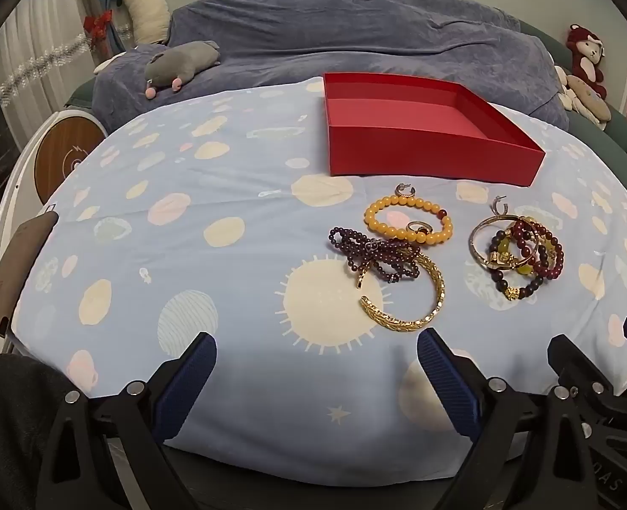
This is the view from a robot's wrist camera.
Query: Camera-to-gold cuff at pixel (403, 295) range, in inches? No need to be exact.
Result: 6 in
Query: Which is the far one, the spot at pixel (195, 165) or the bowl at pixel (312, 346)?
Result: This image doesn't seem to have a bowl in it.
